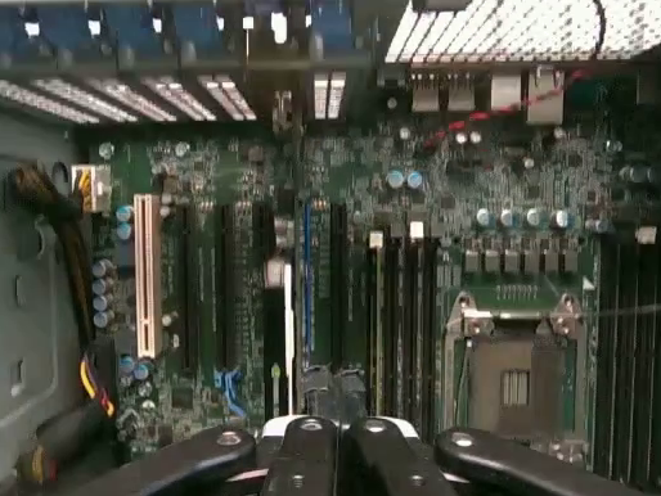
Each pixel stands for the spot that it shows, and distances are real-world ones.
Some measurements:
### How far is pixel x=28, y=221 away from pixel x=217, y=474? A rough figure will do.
18 cm

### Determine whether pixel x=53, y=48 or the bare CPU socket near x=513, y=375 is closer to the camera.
pixel x=53, y=48

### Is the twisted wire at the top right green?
No, the twisted wire at the top right is red.

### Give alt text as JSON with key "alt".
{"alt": "Wrist camera view of a gripper above a motherboard in an open computer case"}

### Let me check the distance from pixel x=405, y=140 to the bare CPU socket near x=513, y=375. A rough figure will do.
14 cm

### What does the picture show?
A robot gripper's dark fingers reach over a green computer motherboard with slots, a processor socket and cables inside a metal case.

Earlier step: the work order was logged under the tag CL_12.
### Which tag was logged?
CL_12

